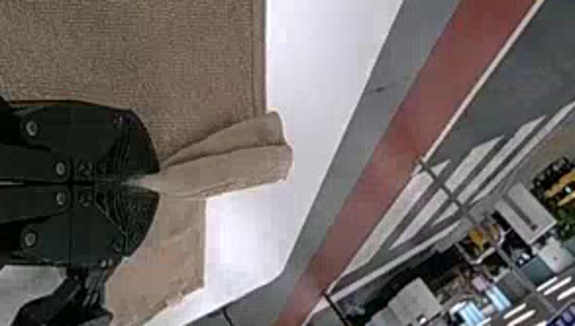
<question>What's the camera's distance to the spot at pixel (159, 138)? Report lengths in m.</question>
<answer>roughly 0.398 m</answer>
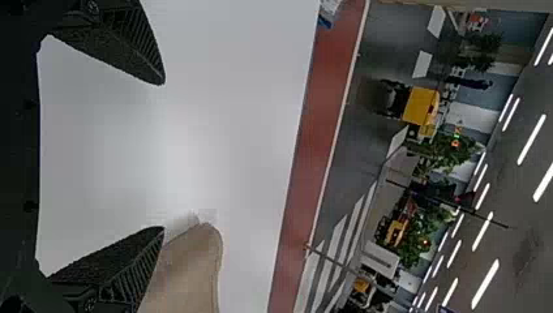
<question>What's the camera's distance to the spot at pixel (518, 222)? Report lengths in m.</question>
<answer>roughly 5.435 m</answer>
